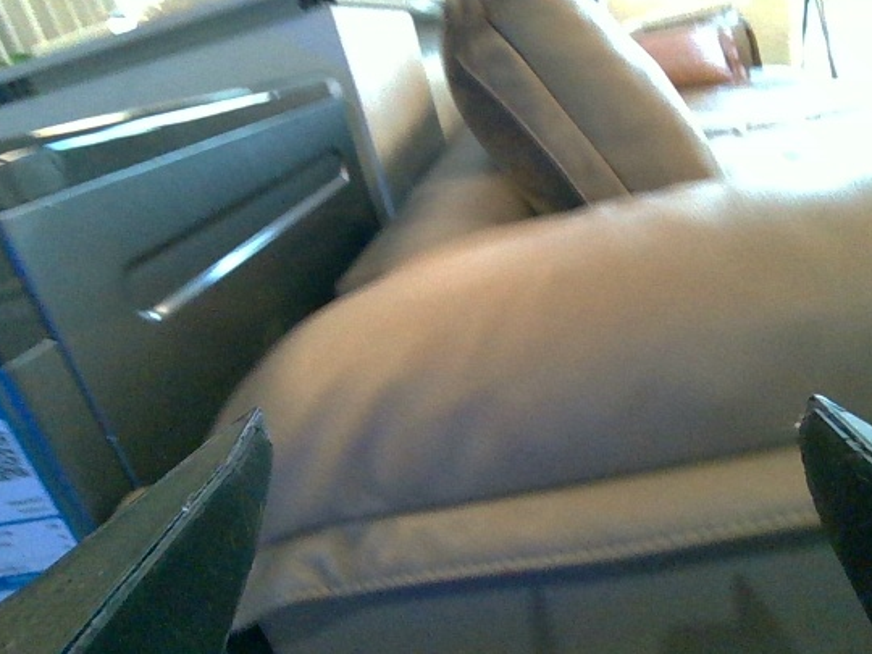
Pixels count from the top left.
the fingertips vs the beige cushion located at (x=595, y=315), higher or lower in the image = lower
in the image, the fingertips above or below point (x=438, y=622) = above
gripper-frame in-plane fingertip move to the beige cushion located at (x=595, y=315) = right by 5 cm; down by 8 cm
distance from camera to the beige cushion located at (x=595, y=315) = 27 cm
